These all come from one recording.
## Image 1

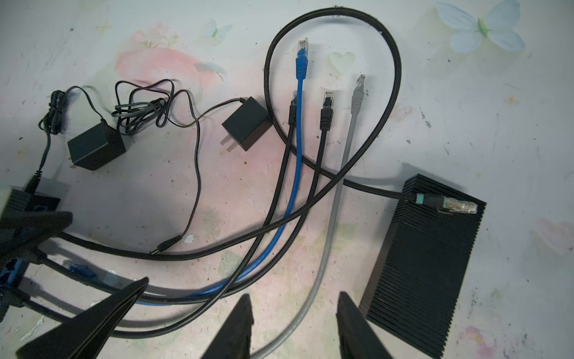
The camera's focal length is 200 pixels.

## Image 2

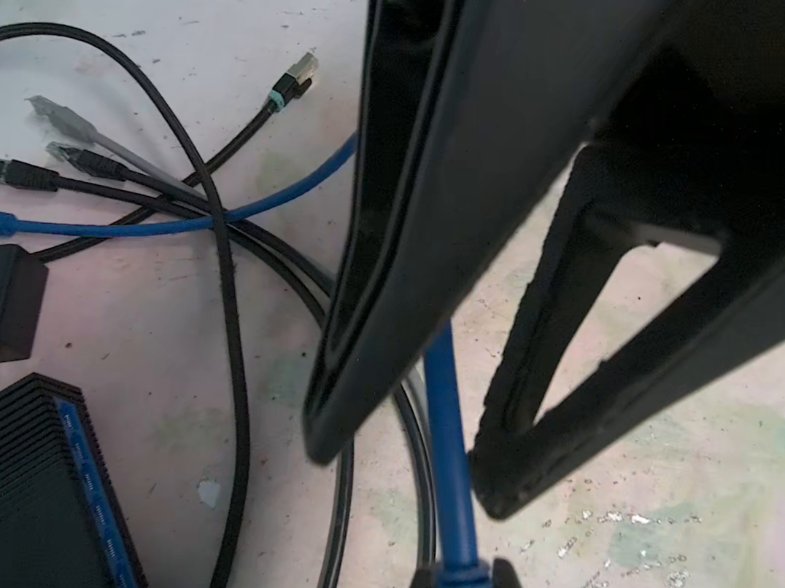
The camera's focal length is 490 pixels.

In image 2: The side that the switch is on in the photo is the left.
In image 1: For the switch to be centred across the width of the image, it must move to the left.
